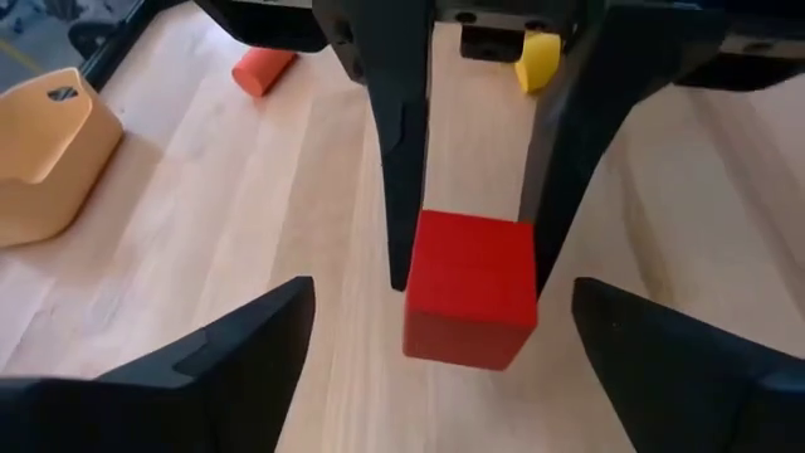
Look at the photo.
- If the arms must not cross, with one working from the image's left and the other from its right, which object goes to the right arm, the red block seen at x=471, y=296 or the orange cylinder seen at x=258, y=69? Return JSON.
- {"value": "the red block"}
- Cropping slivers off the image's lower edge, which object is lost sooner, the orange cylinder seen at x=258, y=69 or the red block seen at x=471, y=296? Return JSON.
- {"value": "the red block"}
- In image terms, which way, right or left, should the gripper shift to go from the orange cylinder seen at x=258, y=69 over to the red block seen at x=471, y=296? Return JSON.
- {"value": "right"}
